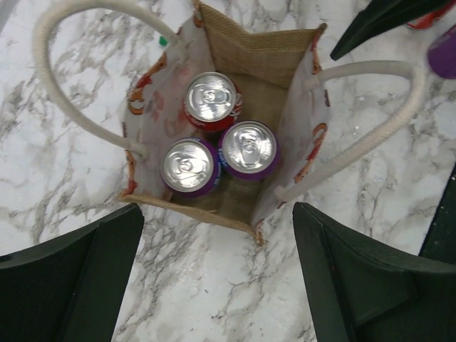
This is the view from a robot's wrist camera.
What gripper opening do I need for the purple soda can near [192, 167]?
0.061 m.

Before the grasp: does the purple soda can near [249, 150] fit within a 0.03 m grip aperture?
Nope.

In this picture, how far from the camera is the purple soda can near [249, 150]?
0.283 m.

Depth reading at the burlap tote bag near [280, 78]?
0.349 m.

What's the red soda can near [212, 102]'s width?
0.059 m.

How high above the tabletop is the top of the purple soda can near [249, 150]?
0.116 m.

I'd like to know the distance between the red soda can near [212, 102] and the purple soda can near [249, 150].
0.063 m.

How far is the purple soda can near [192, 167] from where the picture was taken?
0.284 m.

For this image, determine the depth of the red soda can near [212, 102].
0.289 m.

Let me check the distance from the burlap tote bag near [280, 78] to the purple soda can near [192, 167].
0.166 m.

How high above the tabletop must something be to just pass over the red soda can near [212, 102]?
0.116 m.

